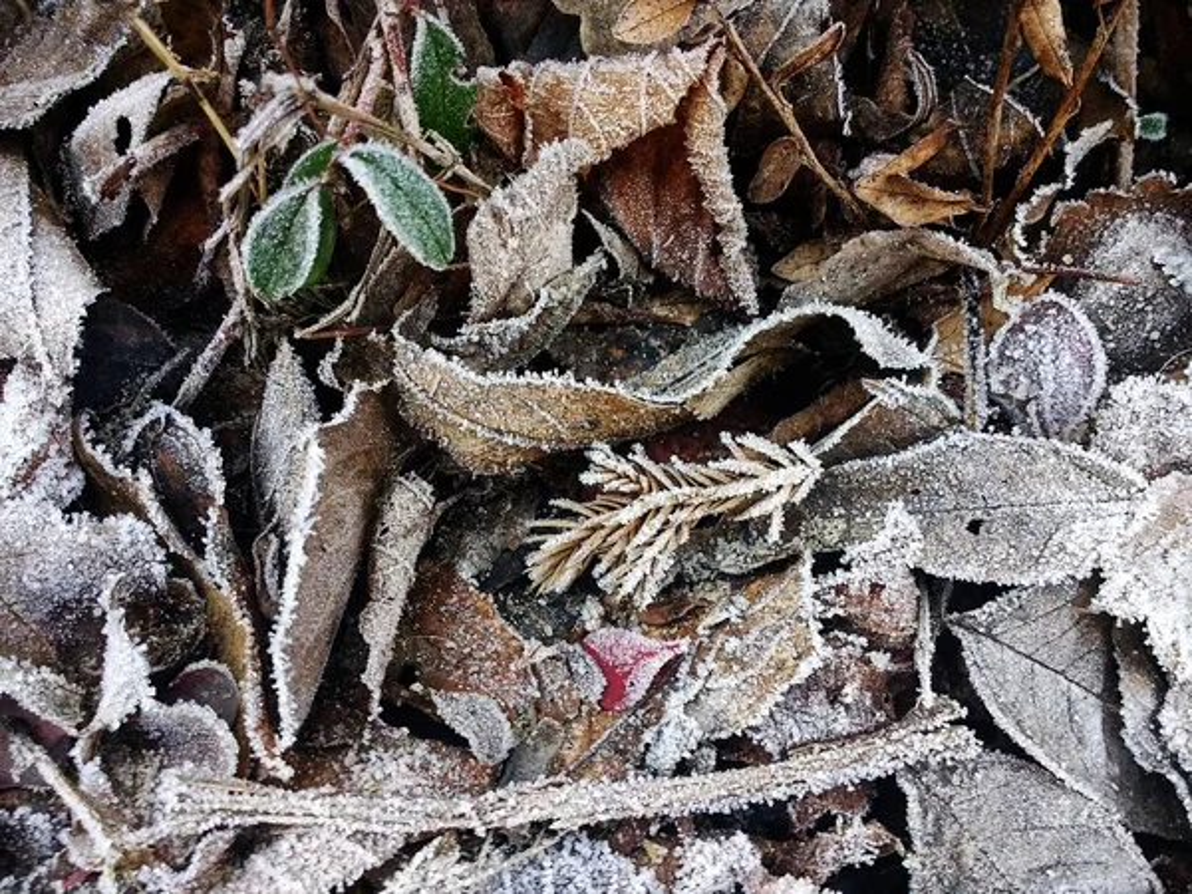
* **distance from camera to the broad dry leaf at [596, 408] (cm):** 27.0
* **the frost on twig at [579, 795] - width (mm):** 6
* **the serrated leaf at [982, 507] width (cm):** 2.2
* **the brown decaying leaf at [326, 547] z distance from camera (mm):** 260
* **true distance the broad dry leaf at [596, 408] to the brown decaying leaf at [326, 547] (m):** 0.045
